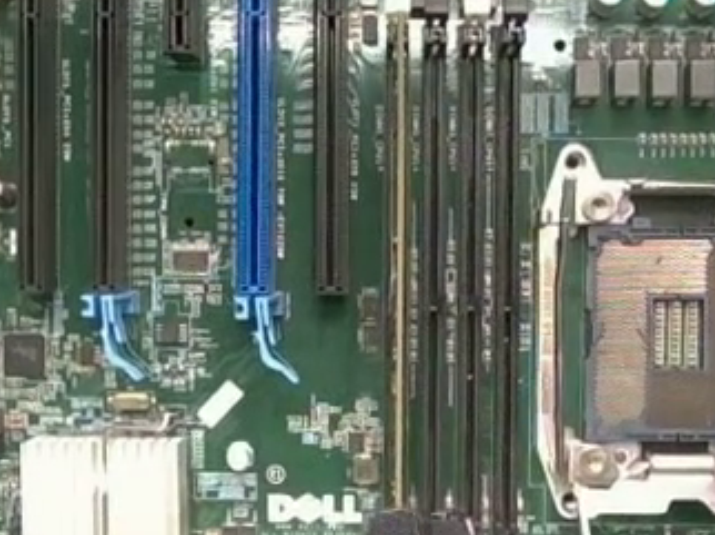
> Estimate the camera's range to the CPU socket at (685,318).
24.0 centimetres
> Find the distance between the gpu at (398,265) and the camera.
23.9 centimetres
> Measure the CPU socket at (685,318) to the gpu at (398,265), straight line.
8.1 centimetres
> i need the depth for the point at (465,192)
24.1 centimetres
> I want to know how far the point at (538,105) is from the camera.
24.2 centimetres
> Estimate depth: the point at (209,376).
24.6 centimetres
> From this vantage point, how far off is the point at (16,280)?
24.8 centimetres
> Tell me the distance from the viewpoint to the point at (14,527).
24.9 centimetres
